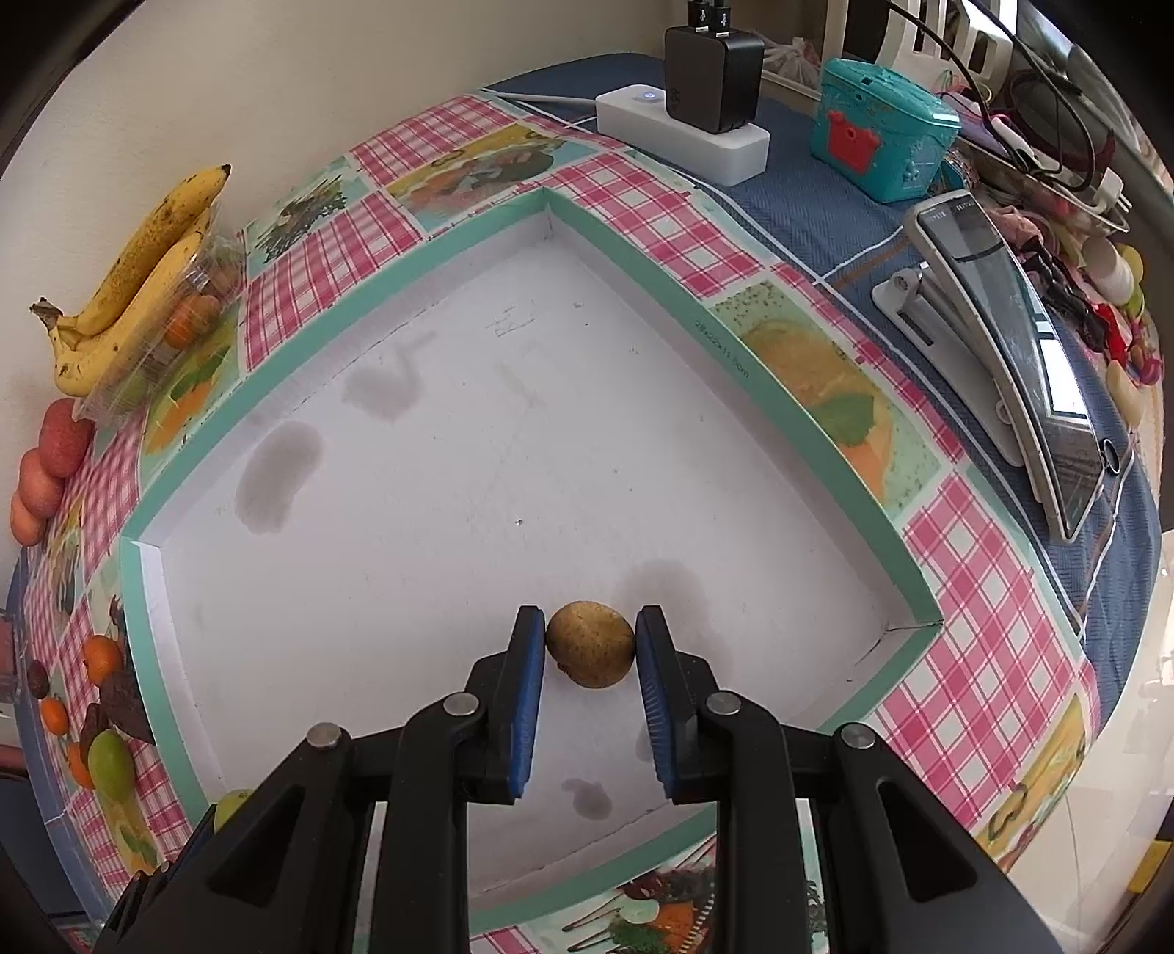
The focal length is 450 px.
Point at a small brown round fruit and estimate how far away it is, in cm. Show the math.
Pixel: (588, 637)
Opposite edges: (557, 612), (625, 673)
Size in the image = sqrt((625 - 557)^2 + (673 - 612)^2) = 91 px
Real size ≈ 2.5 cm
Depth = focal length * real size / size in the image = 450 * 2.5 / 91 = 12.4 cm
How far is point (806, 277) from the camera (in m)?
0.174
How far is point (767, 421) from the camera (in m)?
0.143
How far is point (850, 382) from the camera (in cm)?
15.6
